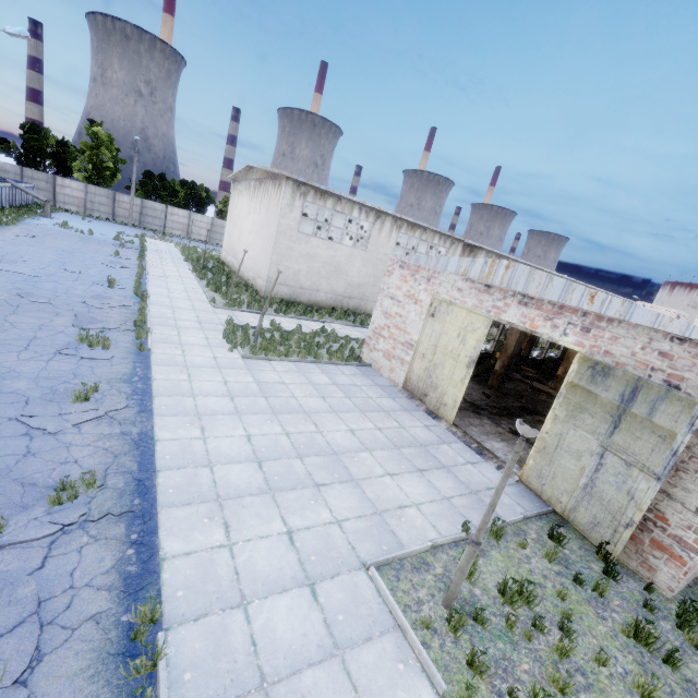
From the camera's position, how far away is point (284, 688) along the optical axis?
4035 mm

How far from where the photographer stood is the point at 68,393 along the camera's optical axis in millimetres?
8172

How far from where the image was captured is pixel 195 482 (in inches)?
262

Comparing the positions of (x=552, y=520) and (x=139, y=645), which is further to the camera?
(x=552, y=520)

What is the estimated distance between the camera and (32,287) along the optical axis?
565 inches

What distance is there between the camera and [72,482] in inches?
225

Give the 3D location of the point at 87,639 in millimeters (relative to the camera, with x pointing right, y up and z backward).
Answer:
(-2985, -3321, -3988)

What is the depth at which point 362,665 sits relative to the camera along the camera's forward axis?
14.7ft

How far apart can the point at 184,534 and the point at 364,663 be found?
10.5 ft

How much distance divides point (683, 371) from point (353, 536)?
24.4ft

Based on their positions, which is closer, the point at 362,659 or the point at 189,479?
the point at 362,659

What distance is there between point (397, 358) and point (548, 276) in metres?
6.73

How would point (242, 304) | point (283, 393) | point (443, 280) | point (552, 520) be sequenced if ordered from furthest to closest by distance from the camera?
point (242, 304) → point (443, 280) → point (283, 393) → point (552, 520)

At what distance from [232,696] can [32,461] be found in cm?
518

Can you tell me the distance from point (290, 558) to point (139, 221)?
5242 centimetres

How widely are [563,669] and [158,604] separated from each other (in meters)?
5.75

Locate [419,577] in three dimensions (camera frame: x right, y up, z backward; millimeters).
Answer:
(1203, -3908, -5969)

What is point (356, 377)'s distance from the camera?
14352 millimetres

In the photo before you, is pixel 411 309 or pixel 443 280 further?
pixel 411 309

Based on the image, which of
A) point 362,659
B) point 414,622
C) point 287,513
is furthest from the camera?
point 287,513

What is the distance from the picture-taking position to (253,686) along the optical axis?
13.1 feet

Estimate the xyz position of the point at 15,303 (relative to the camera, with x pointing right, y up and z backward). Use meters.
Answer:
(-11.80, 1.60, -12.36)

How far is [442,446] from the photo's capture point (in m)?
10.7
